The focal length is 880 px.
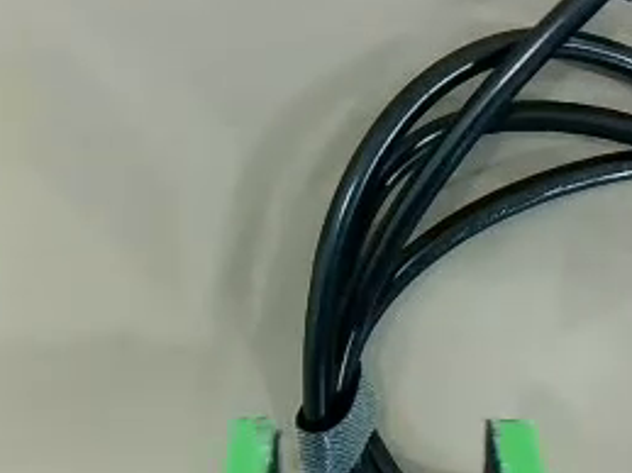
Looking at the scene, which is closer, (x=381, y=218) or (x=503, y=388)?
(x=381, y=218)

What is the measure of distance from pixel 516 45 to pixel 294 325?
0.07m

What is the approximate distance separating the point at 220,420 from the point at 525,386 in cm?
6.7

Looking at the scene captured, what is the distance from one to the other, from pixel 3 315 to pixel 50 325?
11mm

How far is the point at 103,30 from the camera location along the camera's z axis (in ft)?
0.56

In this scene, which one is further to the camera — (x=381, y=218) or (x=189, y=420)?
(x=189, y=420)

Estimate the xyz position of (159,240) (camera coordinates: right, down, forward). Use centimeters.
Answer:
(-3.3, 0.1, 18.2)

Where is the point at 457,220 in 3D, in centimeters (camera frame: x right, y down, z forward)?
(2.8, -0.3, 17.1)

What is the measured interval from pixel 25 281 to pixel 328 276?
0.226ft

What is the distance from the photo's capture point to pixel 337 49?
0.17 m

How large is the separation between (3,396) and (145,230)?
53 millimetres

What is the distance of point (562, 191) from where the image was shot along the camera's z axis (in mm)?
169

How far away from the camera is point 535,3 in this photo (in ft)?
0.56

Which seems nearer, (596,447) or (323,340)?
(323,340)

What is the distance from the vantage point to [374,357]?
7.33 inches

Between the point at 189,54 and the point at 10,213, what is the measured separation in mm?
51

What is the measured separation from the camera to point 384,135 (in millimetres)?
161

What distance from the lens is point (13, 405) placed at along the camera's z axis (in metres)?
0.19

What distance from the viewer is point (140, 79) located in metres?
0.17

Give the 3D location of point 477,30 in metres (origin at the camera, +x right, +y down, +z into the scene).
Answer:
(0.032, -0.041, 0.171)

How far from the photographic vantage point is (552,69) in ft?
0.56
